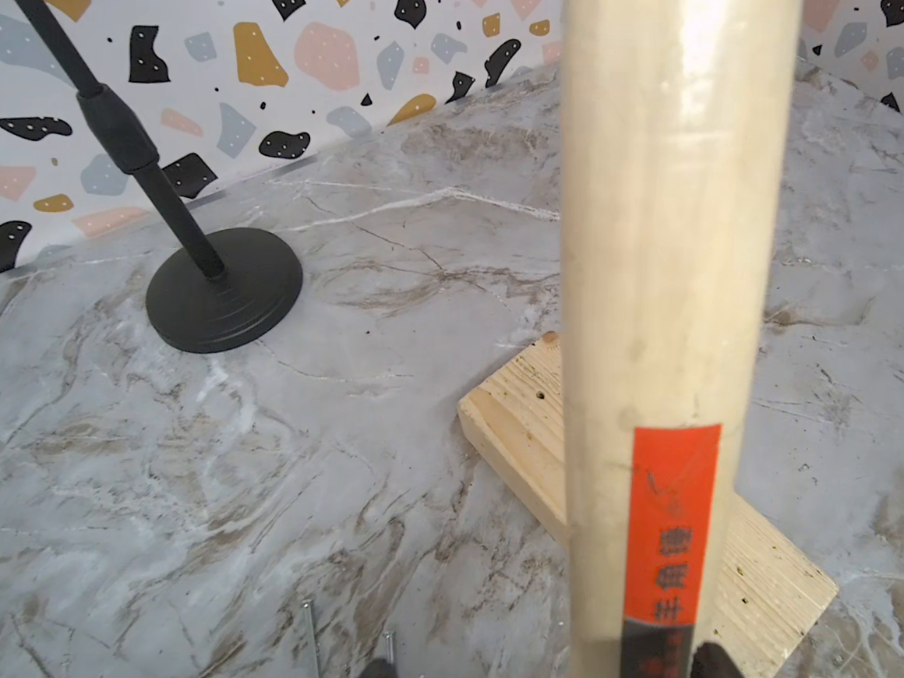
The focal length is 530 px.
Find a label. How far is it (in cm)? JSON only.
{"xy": [672, 484], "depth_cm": 8.7}
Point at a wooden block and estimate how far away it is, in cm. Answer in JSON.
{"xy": [776, 591], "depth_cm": 24.4}
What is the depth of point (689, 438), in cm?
8.4
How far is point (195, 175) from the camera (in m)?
0.492
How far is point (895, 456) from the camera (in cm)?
31.9
